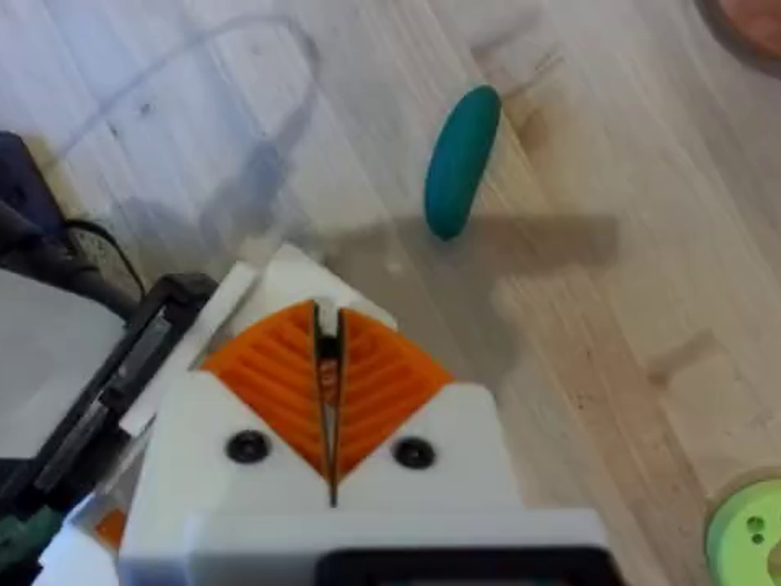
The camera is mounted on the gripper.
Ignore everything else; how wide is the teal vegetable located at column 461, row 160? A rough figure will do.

Maybe 3 cm.

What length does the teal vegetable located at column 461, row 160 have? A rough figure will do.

9 cm, roughly.

